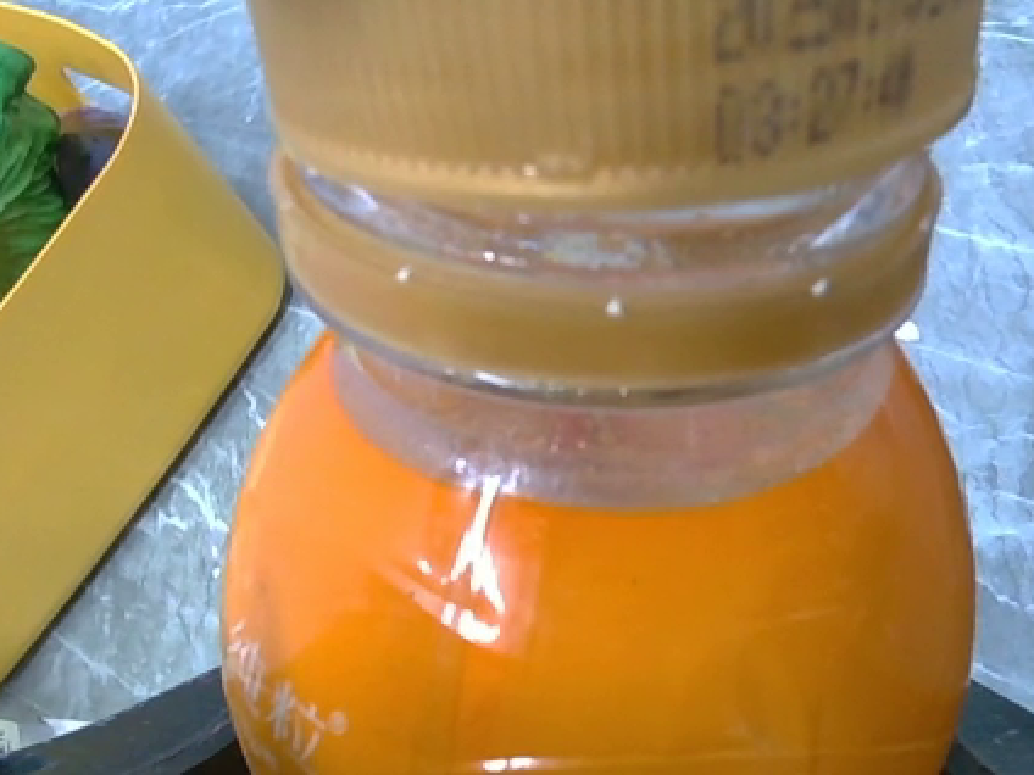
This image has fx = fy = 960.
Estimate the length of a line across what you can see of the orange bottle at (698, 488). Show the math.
Physical size ~ 5.8 cm
Edge pixels: (250, 478), (959, 494)
Size in pixels = sqrt((959 - 250)**2 + (494 - 478)**2) = 709 px
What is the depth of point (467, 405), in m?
0.06
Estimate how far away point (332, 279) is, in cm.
6.1
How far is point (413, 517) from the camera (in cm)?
6.4
